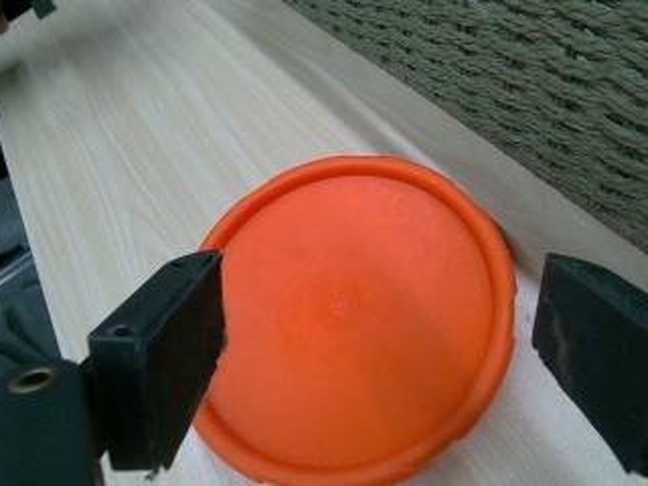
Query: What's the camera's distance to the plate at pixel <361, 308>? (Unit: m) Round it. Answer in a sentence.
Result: The plate at pixel <361, 308> lies at roughly 0.19 meters from the camera.
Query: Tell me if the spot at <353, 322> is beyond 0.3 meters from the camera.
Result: No
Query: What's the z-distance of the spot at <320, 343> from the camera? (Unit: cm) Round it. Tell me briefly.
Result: The spot at <320, 343> is at a depth of 19 centimeters.
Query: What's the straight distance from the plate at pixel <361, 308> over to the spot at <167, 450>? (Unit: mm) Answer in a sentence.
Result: Measured point to point, the plate at pixel <361, 308> and the spot at <167, 450> are 130 millimeters apart.
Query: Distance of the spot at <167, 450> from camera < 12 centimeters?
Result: Yes
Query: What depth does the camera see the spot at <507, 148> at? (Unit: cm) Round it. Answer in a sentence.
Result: The distance from the camera to the spot at <507, 148> is 21 centimeters.
